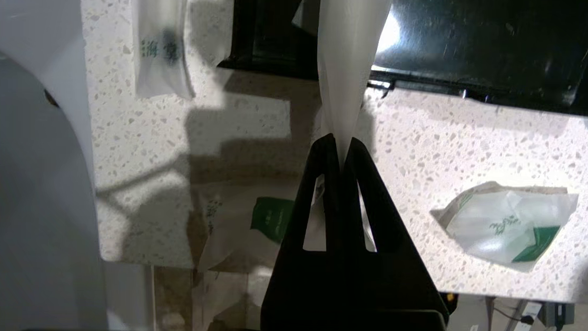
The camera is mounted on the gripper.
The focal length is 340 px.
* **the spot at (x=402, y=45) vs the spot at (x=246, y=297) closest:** spot at (x=402, y=45)
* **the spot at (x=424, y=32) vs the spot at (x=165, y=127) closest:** spot at (x=424, y=32)
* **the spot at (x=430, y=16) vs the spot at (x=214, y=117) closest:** spot at (x=430, y=16)
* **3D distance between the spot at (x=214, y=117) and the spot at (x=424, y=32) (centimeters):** 14
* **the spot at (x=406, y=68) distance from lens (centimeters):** 20
